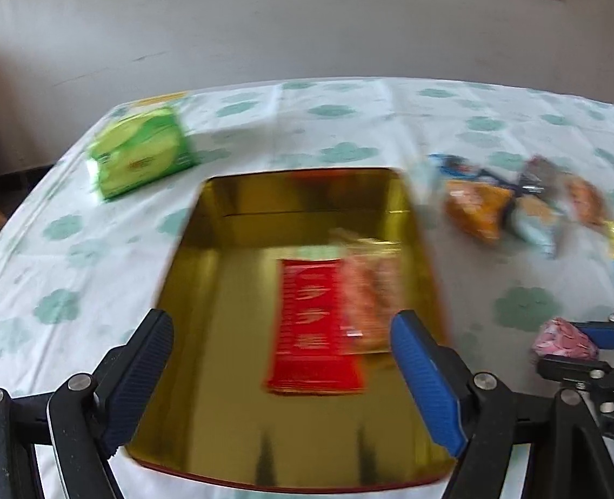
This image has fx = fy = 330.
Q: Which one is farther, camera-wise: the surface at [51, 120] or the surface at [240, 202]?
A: The surface at [51, 120].
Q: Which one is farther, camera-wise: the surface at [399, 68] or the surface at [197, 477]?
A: The surface at [399, 68].
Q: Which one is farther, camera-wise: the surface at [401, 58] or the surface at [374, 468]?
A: The surface at [401, 58].
